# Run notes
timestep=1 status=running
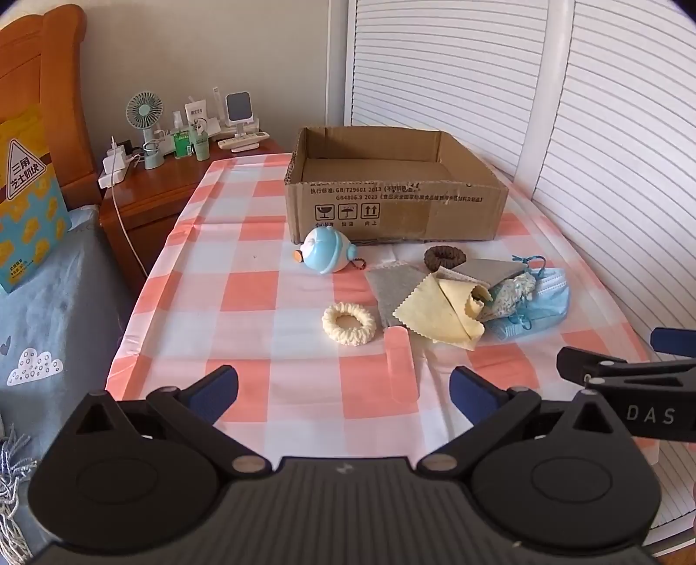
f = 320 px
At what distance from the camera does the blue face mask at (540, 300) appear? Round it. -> 11 in
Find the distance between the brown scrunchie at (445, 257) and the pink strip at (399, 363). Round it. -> 6 in
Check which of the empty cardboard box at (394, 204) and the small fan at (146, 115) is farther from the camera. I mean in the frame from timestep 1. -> The small fan
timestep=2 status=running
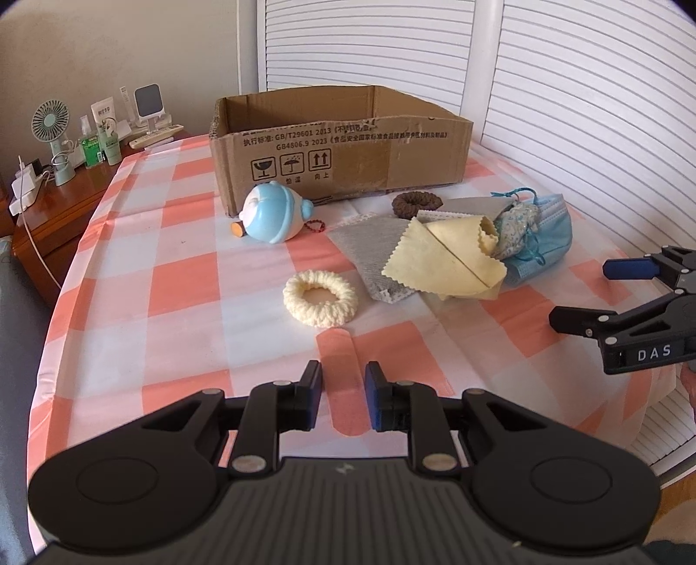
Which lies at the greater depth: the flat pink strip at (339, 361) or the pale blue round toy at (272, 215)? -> The pale blue round toy
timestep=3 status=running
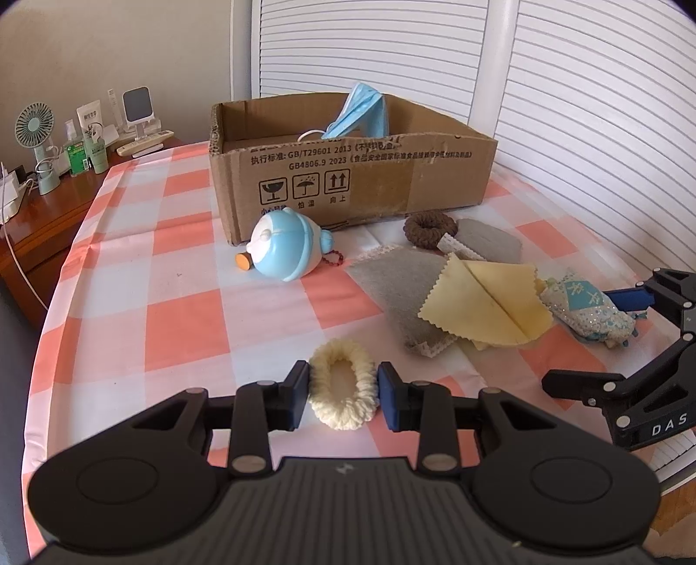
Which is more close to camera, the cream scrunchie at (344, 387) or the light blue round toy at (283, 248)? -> The cream scrunchie
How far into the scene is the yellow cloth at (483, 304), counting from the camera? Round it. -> 7 in
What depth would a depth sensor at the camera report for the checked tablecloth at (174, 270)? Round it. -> 9 in
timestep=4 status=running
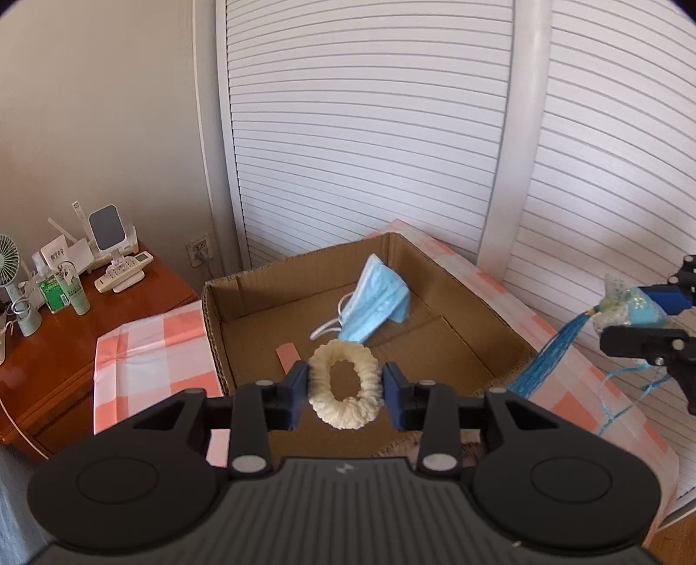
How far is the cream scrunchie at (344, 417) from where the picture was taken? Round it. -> 5 in
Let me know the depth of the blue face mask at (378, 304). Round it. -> 12 in
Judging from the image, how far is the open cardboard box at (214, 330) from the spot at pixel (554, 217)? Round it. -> 18 in
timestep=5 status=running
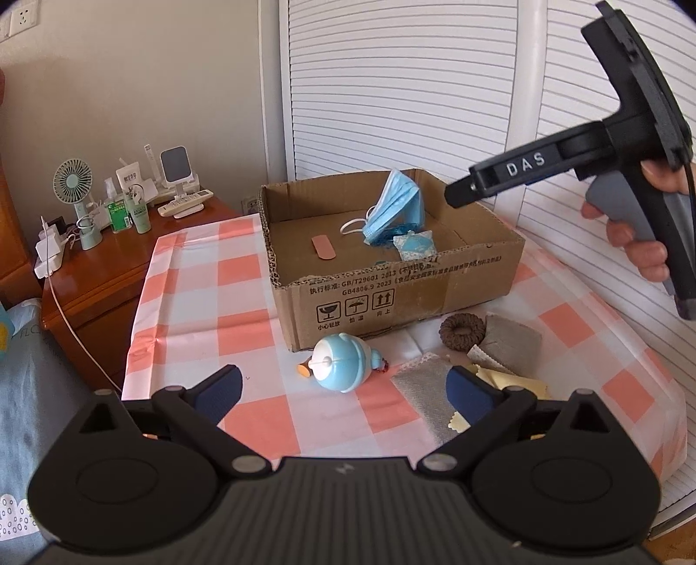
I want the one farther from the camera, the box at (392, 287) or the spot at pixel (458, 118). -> The spot at pixel (458, 118)
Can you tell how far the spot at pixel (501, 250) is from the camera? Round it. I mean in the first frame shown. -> 15 in
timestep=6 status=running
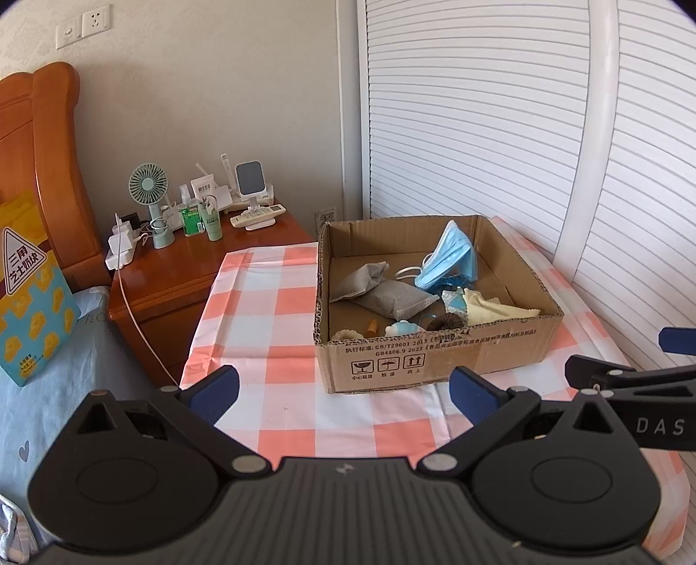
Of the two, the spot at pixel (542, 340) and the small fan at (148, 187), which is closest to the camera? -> The spot at pixel (542, 340)
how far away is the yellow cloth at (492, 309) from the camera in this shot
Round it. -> 13 in
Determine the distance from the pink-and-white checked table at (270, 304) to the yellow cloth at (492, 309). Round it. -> 11 in
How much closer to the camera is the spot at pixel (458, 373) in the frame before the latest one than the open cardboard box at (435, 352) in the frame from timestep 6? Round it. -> 7 in
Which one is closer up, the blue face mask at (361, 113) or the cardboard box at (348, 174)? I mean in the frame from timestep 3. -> The cardboard box
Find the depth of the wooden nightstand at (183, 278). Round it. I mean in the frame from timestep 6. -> 24 in
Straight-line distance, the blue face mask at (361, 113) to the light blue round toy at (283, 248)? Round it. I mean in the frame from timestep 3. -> 9 in
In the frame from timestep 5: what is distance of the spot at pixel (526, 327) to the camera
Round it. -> 12 in
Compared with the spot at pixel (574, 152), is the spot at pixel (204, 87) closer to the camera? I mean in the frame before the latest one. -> No
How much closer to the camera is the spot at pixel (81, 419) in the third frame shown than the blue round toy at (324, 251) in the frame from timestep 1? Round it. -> 7 in
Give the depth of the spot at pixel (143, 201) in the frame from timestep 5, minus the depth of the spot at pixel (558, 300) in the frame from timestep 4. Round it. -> 6 in
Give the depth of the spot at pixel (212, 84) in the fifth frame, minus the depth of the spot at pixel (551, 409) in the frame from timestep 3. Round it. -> 24 in
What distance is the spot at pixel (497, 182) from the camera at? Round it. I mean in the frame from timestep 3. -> 15 in
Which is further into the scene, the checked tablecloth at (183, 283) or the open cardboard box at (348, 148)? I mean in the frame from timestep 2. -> The open cardboard box
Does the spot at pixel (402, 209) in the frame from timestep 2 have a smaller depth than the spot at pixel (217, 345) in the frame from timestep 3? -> No
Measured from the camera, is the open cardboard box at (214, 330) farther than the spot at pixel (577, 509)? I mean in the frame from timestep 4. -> Yes
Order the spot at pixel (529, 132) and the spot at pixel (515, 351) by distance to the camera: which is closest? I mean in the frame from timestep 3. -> The spot at pixel (515, 351)
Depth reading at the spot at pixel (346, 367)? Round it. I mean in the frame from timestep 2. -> 7 in
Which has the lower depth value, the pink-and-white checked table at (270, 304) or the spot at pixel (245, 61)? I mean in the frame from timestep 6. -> The pink-and-white checked table at (270, 304)
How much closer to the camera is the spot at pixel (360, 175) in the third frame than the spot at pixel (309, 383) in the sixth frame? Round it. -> 4 in
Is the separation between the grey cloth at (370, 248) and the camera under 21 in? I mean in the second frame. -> Yes
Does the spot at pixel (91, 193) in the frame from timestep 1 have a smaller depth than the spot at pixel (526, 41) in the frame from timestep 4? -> No
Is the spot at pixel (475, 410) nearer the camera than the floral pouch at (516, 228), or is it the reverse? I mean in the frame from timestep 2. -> The spot at pixel (475, 410)
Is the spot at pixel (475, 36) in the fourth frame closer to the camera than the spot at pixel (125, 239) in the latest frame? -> Yes
